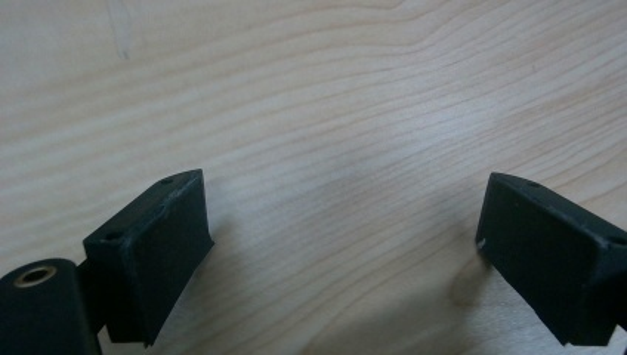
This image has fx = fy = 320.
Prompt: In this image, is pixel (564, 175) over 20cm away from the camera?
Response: No

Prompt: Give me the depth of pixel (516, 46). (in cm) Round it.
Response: 14cm

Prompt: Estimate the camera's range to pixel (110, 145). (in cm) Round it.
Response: 12cm

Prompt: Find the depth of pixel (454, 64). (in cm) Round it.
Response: 13cm

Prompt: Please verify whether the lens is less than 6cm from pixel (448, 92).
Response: No

